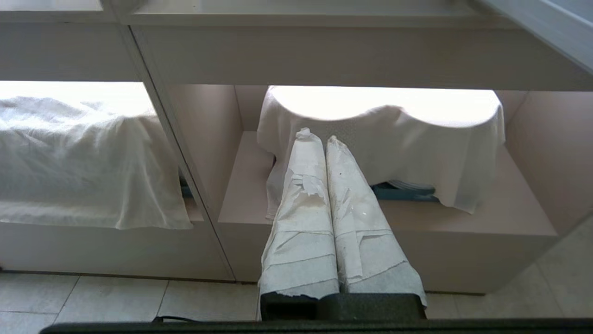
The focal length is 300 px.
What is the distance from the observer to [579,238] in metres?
1.15

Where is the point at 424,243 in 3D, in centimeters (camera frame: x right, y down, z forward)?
(32.4, 19.2, 76.7)

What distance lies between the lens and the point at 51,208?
772 mm

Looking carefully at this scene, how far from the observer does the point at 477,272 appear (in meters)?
0.88

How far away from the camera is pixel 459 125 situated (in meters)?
0.59

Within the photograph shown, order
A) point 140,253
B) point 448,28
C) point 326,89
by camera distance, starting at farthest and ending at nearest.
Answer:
point 140,253
point 326,89
point 448,28

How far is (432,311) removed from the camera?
3.187 feet

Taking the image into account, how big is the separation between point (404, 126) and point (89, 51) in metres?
0.56

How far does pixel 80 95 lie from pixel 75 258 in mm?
530

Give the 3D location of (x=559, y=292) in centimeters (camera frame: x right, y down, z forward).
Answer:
(89.4, 42.6, 101.7)

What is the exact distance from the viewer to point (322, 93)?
66.6 centimetres

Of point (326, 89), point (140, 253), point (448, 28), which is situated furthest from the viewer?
point (140, 253)

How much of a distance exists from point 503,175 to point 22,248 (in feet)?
4.70

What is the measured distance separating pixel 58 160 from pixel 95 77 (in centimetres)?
40.7

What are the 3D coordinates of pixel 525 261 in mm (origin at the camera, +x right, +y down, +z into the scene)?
(620, 256, 812)

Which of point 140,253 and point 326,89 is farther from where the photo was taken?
point 140,253

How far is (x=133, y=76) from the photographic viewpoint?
1.481 ft

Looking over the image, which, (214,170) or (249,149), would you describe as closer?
(214,170)

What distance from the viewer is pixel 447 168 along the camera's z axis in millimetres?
647

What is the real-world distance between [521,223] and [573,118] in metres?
0.27

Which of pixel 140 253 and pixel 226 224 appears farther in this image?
pixel 140 253

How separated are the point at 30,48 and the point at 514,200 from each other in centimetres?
103.5

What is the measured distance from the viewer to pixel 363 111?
62.9 centimetres
